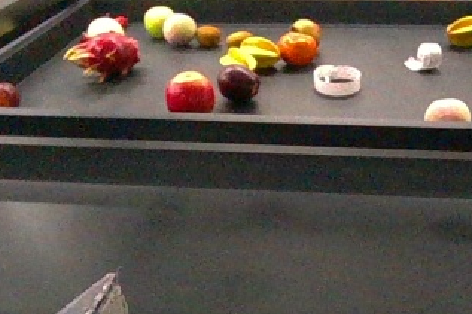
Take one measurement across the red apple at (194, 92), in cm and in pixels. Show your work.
Actual size ≈ 8.8 cm
Edge pixels: (166, 92), (213, 92)
Size in pixels = 213 − 166 = 47 px
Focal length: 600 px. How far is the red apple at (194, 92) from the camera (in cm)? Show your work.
Depth = focal length × actual size / size in pixels = 600 × 8.8 / 47 = 112.3 cm
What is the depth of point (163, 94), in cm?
121.6
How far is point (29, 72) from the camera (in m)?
1.31
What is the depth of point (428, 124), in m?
0.94
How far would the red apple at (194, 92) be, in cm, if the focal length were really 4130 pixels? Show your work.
Depth = focal length × actual size / size in pixels = 4130 × 8.8 / 47 = 773.3 cm
